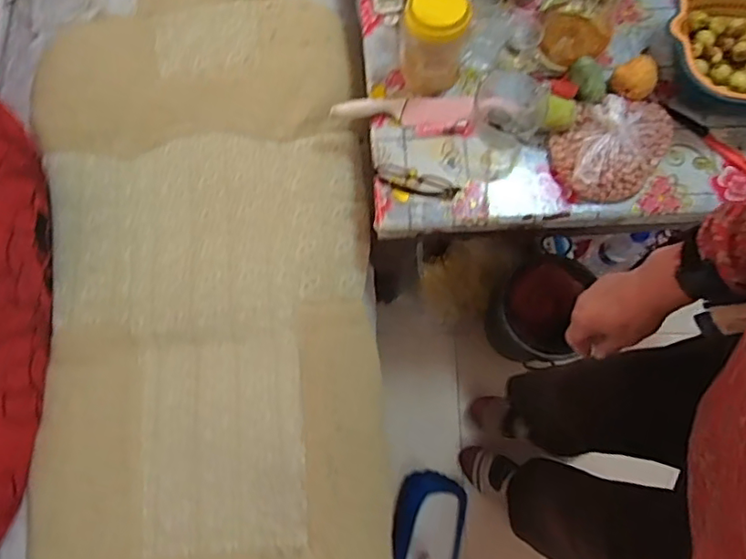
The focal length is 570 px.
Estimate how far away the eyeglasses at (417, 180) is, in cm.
87.6
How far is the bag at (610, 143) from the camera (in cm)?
86.2
